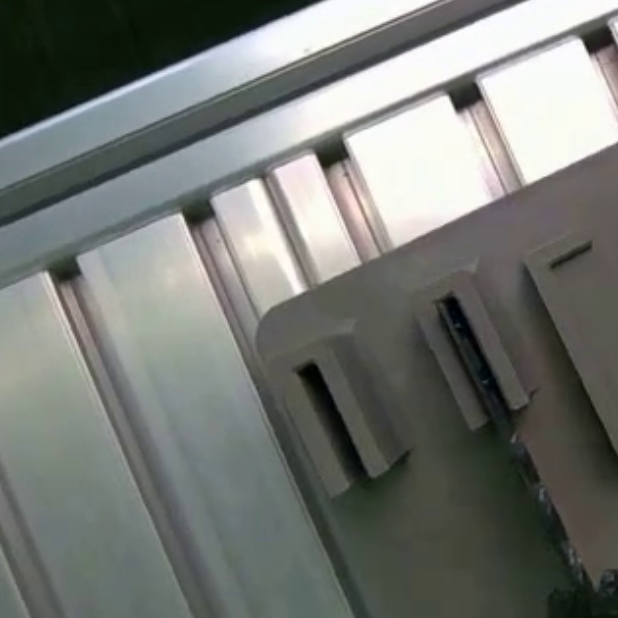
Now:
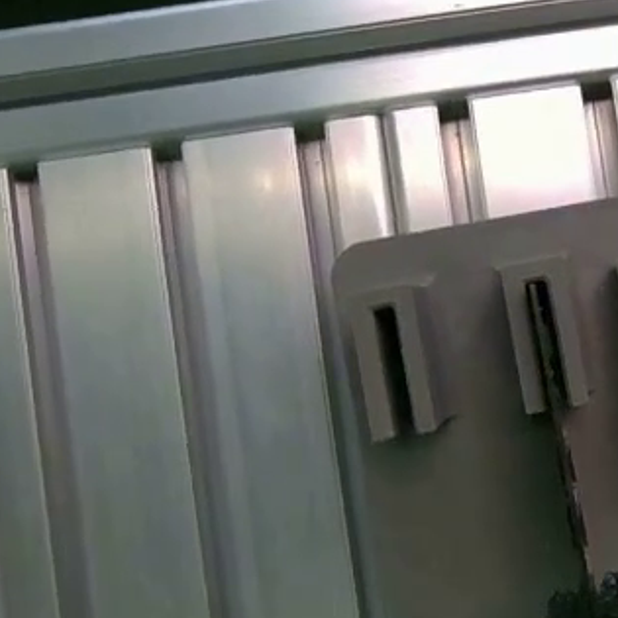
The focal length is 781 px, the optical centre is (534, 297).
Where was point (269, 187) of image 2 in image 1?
[173, 277]
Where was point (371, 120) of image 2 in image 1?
[255, 184]
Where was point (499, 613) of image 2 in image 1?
out of view
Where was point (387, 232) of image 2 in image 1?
[299, 289]
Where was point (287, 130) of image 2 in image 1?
[176, 217]
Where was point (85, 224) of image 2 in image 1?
[4, 361]
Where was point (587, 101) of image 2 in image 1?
[461, 107]
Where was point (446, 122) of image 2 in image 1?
[329, 166]
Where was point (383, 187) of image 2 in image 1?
[284, 246]
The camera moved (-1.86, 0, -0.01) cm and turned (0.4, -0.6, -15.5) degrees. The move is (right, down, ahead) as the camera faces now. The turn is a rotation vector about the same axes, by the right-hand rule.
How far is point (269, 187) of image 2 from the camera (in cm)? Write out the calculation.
In image 1: (173, 277)
Lens distortion: small
With the camera's turn undone = (173, 277) rotated by (-0.4, 0.6, 15.5) degrees = (201, 188)
Disparity in x = 201 - 269 = -68 px
Pixels from centre = 201 - 534 = -333 px
Depth = (focal length * move right - pixels from centre * move ahead) / disparity = (781 * (-1.86) - (-333) * (-0.01)) / (-68) = (-1452.66 - 3.33) / (-68) = -1455.99 / (-68) = 21.4 cm
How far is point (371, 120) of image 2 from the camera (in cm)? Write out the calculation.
In image 1: (255, 184)
Lens distortion: small
With the camera's turn undone = (255, 184) rotated by (-0.4, 0.6, 15.5) degrees = (304, 121)
Disparity in x = 304 - 371 = -67 px
Pixels from centre = 304 - 534 = -230 px
Depth = (focal length * move right - pixels from centre * move ahead) / disparity = (781 * (-1.86) - (-230) * (-0.01)) / (-67) = (-1452.66 - 2.3) / (-67) = -1454.96 / (-67) = 21.7 cm
